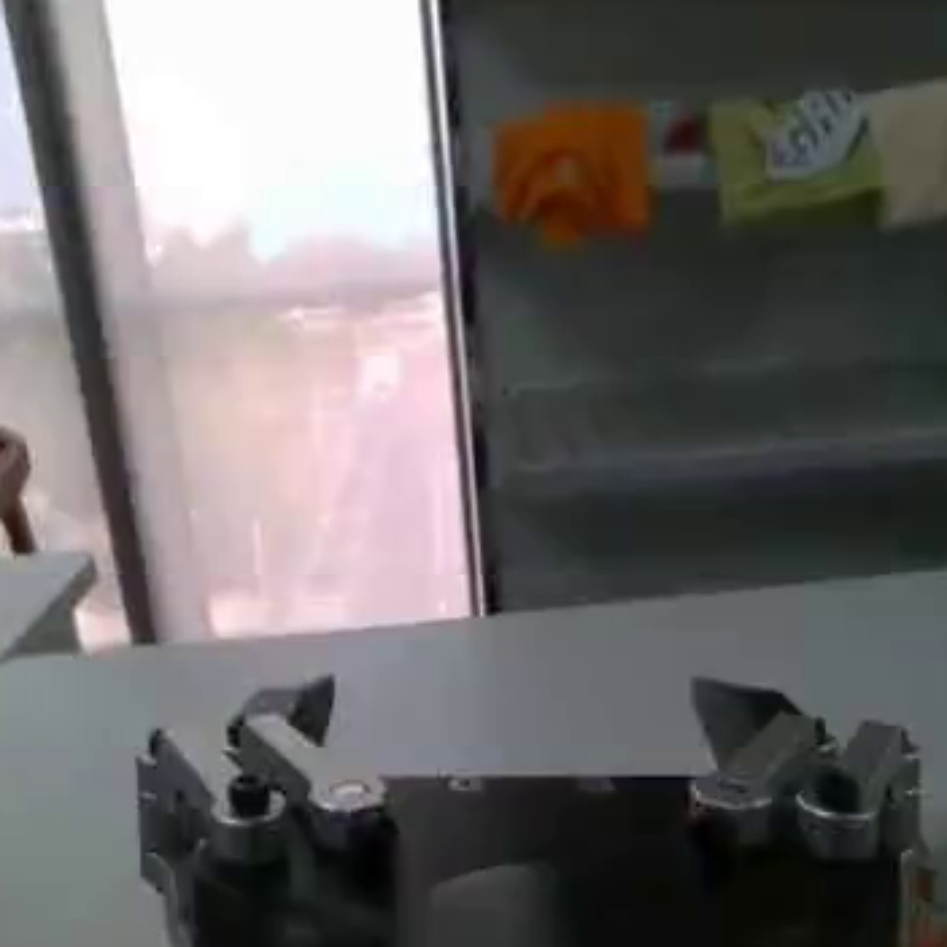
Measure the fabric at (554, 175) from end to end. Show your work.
True size: about 18.1 cm
Opposite edges: (495, 175), (648, 175)
Size in pixels = 648 - 495 = 153 px
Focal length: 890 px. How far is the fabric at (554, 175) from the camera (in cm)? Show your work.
Depth = focal length * true size / size in pixels = 890 * 18.1 / 153 = 105.3 cm
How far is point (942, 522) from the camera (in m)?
1.558
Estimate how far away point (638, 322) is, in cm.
147.9
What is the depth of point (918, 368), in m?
1.460
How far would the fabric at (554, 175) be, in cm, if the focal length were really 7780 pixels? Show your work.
Depth = focal length * true size / size in pixels = 7780 * 18.1 / 153 = 920.4 cm
